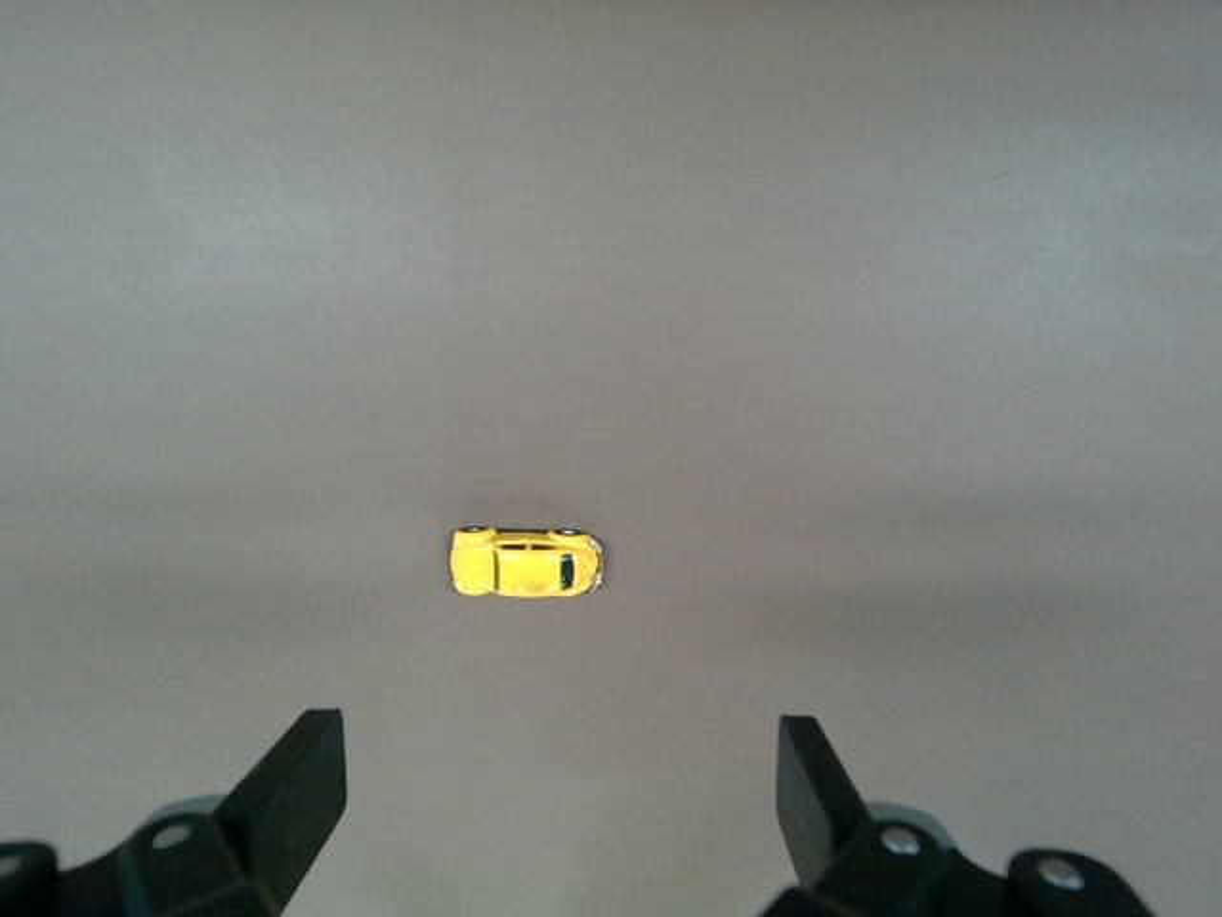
> How broad is the yellow beetle car?
A: 9.6 cm B: 19.5 cm C: 4.7 cm D: 39.7 cm
C
> Need to know how long the yellow beetle car is before moving on.
A: 4.9 cm B: 23.2 cm C: 2.2 cm D: 10.6 cm
D
